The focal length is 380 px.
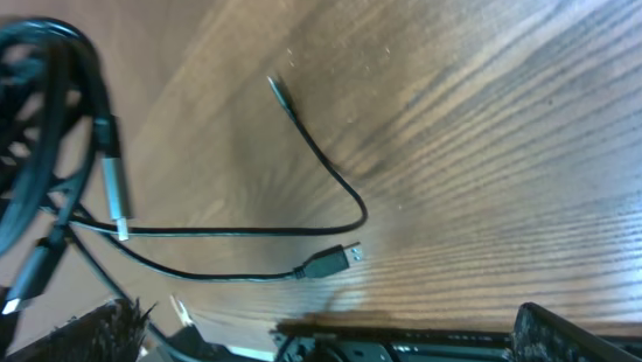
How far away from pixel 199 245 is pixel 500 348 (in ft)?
1.664

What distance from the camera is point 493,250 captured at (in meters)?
0.273

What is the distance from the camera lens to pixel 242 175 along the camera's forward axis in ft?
1.517

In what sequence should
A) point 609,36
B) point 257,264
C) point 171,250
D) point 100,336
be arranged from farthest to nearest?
point 171,250 > point 257,264 > point 609,36 > point 100,336

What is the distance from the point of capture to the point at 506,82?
22.0 cm

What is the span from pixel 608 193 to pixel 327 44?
213 millimetres

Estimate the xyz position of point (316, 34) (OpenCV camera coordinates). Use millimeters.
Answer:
(-3, -116, 299)

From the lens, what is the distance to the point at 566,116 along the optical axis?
0.676 feet

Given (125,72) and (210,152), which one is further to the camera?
(125,72)

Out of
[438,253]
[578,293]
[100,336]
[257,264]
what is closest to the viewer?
[100,336]

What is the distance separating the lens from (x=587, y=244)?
22.6 centimetres

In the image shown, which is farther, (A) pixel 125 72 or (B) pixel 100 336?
(A) pixel 125 72

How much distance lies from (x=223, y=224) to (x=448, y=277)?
0.347 metres

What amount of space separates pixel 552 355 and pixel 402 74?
0.710ft

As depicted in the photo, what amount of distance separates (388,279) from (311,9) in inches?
9.80

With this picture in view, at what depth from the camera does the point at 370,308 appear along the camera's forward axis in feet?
1.319

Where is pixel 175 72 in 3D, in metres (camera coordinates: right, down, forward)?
(-0.177, -0.132, 0.466)

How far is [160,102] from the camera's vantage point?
0.526 metres

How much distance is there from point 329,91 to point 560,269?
0.696ft

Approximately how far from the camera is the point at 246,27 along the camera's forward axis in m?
0.348

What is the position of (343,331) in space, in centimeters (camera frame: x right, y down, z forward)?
(2.7, 17.9, 45.1)

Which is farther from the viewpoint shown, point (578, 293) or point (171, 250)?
point (171, 250)

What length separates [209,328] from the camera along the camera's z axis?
0.820 metres
